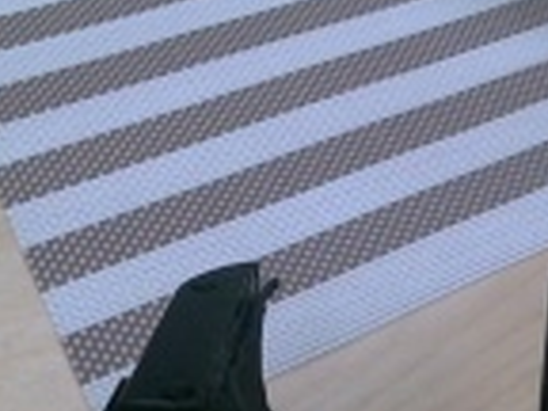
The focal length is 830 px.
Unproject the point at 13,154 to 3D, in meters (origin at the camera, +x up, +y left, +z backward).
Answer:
(0.011, 0.057, -0.191)

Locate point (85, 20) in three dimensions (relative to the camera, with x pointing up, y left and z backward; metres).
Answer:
(0.046, 0.047, -0.217)

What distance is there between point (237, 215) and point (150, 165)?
0.077ft

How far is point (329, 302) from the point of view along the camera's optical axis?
6.82 inches

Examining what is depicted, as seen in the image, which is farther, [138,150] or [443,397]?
[138,150]

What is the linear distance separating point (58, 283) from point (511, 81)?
125mm

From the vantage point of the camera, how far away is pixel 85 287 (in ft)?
0.562

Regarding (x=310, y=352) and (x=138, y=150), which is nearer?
(x=310, y=352)

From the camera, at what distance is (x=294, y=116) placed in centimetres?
20.4

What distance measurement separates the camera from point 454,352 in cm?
16.8

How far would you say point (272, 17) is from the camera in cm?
22.4

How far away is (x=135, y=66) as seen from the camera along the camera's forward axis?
8.24 inches

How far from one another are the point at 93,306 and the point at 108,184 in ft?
0.102

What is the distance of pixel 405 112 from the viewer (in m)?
0.207

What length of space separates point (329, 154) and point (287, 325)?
0.048 m

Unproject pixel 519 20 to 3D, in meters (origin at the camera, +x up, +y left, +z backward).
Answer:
(0.051, -0.069, -0.232)

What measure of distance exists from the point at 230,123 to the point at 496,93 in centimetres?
7.0

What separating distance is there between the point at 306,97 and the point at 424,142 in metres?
0.031

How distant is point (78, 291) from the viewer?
0.560 ft

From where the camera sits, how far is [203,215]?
0.184m
